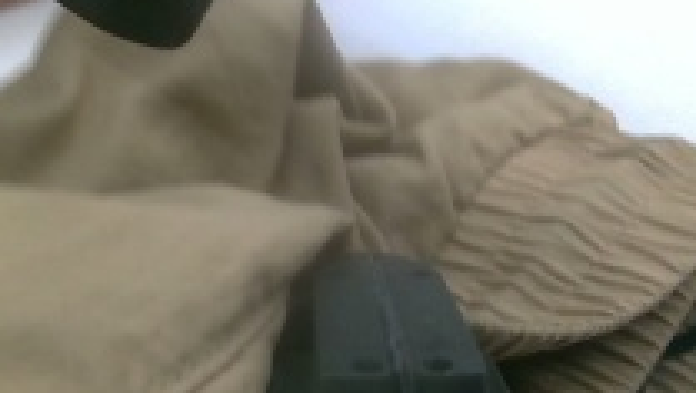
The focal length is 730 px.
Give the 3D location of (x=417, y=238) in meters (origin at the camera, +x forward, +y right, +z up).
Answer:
(0.140, 0.013, -0.008)

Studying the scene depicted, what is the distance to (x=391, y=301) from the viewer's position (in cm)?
9.4

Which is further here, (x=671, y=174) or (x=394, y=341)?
(x=671, y=174)

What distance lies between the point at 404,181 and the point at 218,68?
4.2cm

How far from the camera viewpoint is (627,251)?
11.9cm

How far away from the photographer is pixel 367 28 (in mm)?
322

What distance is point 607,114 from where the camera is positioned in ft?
0.557

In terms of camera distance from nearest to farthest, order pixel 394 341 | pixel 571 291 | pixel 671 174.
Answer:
pixel 394 341 < pixel 571 291 < pixel 671 174

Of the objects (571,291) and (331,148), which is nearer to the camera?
(571,291)

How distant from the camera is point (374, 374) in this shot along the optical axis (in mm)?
76

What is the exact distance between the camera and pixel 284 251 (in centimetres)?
9.8

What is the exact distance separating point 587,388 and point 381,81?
0.089 m

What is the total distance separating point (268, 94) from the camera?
14.3cm

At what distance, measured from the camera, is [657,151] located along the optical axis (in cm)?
14.7

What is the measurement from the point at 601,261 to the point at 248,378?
63 millimetres

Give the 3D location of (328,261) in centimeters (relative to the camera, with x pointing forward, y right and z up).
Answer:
(10.8, -0.3, -1.0)

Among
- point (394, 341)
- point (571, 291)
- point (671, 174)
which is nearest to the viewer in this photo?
point (394, 341)

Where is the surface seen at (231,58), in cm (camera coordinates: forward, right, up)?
(14.0, -2.2, 2.6)

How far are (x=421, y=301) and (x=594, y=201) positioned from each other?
0.051 metres

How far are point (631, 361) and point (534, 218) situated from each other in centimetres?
2.9

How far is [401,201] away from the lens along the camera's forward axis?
0.462 ft
